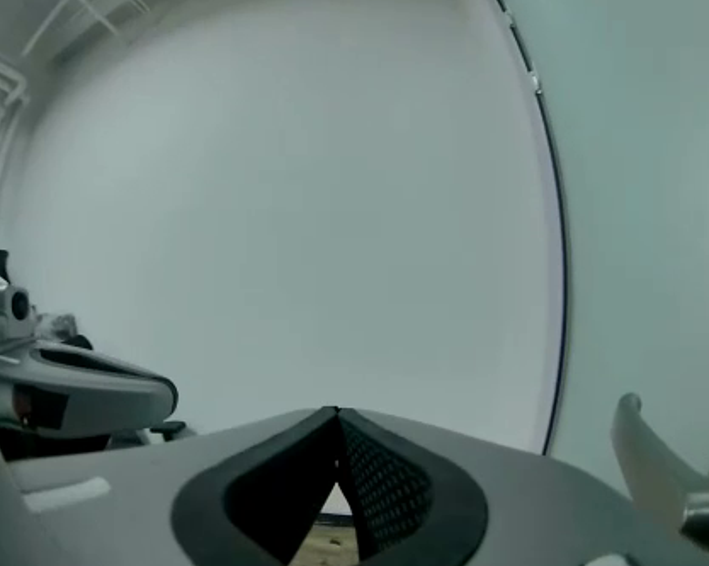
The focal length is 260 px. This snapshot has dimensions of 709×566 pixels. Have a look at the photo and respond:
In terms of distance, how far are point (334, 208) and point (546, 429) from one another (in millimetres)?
931

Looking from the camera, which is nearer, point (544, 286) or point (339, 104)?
point (544, 286)

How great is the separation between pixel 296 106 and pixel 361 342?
0.899 m

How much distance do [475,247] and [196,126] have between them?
3.954 feet

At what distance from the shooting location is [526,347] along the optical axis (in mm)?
684

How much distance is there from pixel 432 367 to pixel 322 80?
1121mm

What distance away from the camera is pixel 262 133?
86.3cm

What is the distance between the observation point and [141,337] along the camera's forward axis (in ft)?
2.891

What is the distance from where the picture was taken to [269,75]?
0.876 meters

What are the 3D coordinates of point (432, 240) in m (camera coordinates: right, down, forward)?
(0.243, -0.132, 0.775)

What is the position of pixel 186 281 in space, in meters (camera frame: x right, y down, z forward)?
(-0.645, -0.009, 0.872)

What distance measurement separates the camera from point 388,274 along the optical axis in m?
0.792

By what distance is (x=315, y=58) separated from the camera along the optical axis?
0.858 meters

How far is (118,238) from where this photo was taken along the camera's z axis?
0.910 metres

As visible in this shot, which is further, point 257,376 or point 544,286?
point 257,376

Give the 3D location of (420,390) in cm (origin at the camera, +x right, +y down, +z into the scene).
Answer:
(21.3, 33.9, 76.7)

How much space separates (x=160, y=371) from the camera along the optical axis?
0.870m

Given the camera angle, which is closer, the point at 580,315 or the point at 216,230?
the point at 580,315

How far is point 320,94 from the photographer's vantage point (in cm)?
84.6

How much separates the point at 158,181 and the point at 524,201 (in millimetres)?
1402

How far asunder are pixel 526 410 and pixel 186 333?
4.010ft
